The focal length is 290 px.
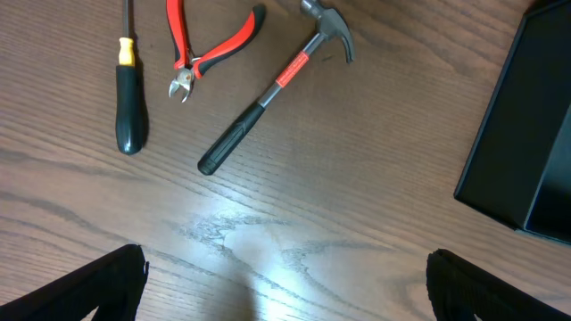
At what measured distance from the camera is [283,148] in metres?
0.273

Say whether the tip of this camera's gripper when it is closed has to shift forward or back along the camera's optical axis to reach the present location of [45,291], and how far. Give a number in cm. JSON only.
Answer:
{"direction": "back", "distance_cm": 3.2}

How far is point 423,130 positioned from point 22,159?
37.7 centimetres

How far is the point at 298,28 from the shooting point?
25.7cm

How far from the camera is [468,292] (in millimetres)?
74

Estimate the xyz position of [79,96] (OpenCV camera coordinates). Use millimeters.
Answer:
(-188, -58, 260)

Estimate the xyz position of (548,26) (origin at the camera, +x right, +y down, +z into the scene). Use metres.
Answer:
(0.212, -0.109, 0.233)

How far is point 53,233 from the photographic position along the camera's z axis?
0.279 meters

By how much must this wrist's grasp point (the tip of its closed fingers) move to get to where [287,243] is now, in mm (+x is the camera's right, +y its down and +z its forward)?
(1, 49, 193)

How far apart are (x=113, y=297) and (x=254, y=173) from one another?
0.198 metres

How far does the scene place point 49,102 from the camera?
10.23 inches

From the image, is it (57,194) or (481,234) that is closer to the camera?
(57,194)

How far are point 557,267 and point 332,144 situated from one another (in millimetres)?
275

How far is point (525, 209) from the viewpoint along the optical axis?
207mm

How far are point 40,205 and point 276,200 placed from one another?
0.225 metres

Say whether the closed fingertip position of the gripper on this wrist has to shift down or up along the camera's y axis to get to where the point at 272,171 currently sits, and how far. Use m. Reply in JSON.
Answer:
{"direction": "up", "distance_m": 0.023}

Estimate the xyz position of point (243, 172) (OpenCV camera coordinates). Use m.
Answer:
(-0.042, 0.011, 0.276)

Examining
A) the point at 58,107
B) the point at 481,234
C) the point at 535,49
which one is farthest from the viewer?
the point at 481,234

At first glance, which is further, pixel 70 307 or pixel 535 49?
pixel 535 49

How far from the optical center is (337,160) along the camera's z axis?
0.909 feet

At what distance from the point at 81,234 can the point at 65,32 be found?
0.612ft

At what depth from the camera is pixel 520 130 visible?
0.751 ft

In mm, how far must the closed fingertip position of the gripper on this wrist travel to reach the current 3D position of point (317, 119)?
191

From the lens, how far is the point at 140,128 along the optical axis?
255mm

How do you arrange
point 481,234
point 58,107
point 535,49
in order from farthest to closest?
point 481,234, point 58,107, point 535,49

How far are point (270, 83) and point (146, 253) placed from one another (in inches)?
8.10

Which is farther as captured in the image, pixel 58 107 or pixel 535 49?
pixel 58 107
